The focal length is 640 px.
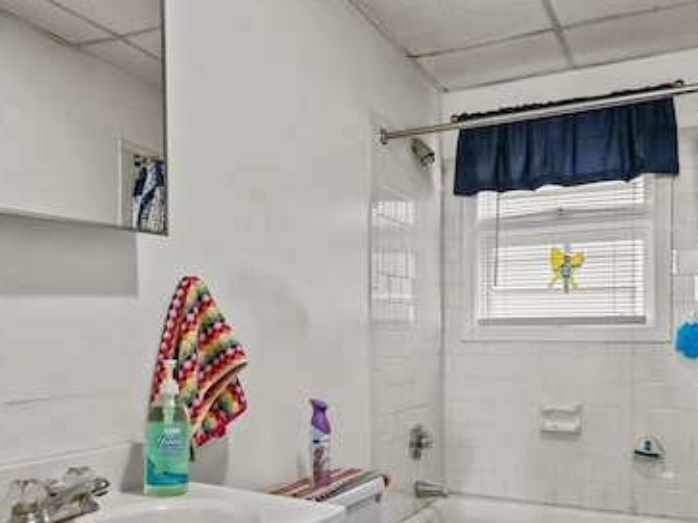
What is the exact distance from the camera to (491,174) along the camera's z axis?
3.01 m

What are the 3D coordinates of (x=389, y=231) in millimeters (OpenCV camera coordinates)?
(175, -119, 2676)

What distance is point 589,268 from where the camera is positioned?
2.86 meters

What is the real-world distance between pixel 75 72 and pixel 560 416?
7.70 ft

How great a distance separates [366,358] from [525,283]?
102 cm

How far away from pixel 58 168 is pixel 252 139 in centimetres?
68

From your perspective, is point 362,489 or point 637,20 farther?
point 637,20

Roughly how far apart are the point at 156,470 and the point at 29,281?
447 millimetres

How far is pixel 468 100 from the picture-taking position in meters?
3.23

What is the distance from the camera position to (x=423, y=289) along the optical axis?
9.73 feet

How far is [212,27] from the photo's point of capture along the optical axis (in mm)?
1788

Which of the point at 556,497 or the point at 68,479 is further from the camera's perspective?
the point at 556,497

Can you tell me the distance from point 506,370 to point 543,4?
157cm

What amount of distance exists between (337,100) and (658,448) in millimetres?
1964

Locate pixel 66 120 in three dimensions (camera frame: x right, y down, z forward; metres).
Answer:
(-0.56, -0.28, 1.36)

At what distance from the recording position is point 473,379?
3043 millimetres

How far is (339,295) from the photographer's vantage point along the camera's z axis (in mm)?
2264

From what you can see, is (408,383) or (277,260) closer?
(277,260)

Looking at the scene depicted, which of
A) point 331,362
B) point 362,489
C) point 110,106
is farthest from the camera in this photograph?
point 331,362

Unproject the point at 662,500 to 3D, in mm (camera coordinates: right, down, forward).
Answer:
(1369, 1044, 2589)

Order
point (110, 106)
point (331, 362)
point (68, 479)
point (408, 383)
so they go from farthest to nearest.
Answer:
point (408, 383), point (331, 362), point (110, 106), point (68, 479)

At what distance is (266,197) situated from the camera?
194 cm

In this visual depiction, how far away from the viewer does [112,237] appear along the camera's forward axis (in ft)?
4.78
